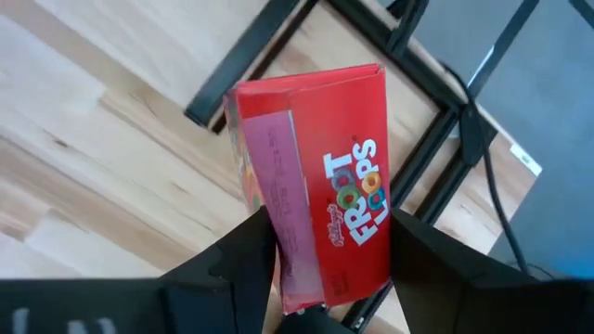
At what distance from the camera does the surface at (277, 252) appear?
~3.8 inches
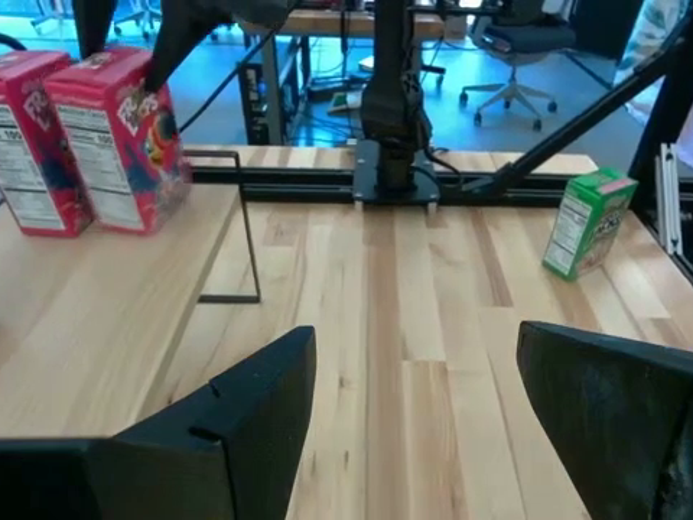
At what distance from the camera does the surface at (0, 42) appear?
~113.0 inches
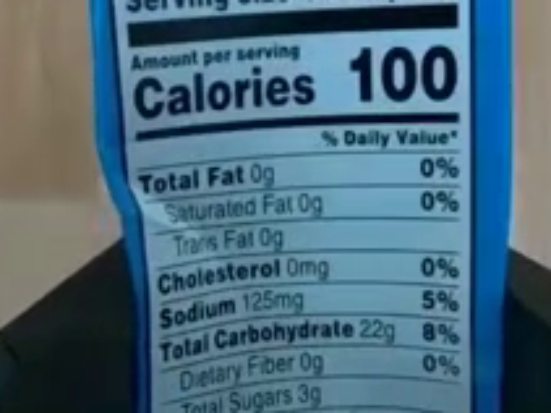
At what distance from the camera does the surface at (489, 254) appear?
~3.7 inches
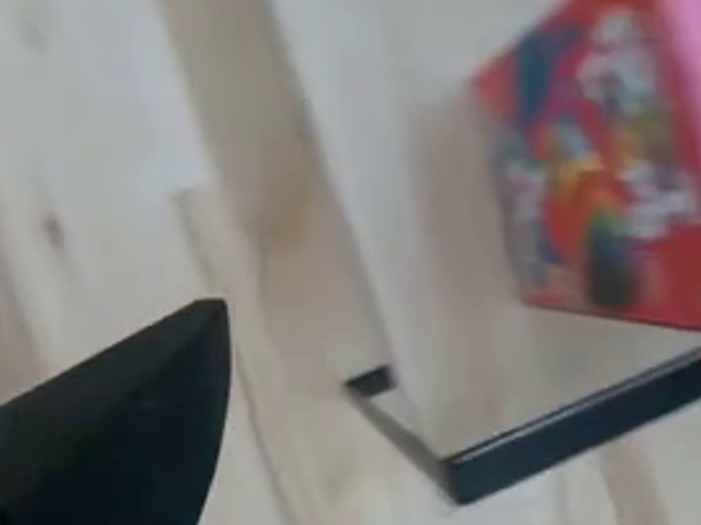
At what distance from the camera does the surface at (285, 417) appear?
~15.4 inches
